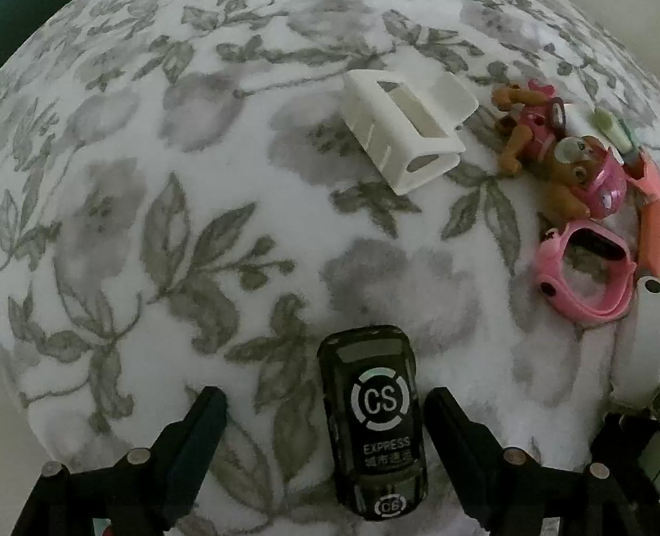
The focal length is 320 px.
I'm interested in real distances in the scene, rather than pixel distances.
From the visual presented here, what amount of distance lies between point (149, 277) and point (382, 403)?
106 mm

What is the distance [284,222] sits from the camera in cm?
13.1

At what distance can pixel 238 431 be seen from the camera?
0.11 meters

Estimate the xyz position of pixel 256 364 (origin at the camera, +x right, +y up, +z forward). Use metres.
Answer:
(-0.028, -0.036, 0.116)

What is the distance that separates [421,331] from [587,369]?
0.09 m

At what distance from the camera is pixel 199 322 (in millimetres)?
119

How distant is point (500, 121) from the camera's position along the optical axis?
14.5cm

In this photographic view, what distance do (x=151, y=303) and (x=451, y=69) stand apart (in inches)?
8.08

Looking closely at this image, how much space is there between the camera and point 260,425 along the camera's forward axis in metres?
0.11

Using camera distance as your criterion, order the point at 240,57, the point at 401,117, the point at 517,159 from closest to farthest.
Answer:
the point at 401,117, the point at 517,159, the point at 240,57

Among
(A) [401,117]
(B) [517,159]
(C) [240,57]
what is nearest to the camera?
(A) [401,117]

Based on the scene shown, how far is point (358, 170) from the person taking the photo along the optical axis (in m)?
0.14

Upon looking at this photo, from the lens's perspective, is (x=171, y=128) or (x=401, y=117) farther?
(x=171, y=128)

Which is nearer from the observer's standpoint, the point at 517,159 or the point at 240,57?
the point at 517,159

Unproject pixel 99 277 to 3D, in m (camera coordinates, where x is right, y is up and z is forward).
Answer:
(-0.107, -0.001, 0.124)

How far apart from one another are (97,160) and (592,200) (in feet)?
0.81

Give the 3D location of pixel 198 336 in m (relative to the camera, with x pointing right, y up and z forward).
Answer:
(-0.052, -0.026, 0.118)

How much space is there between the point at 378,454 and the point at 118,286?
0.414 ft

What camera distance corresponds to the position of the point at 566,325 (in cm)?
12.1

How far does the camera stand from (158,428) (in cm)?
10.7

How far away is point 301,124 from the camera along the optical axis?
0.473 feet

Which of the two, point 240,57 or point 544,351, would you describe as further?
point 240,57

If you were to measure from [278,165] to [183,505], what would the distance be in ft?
0.43
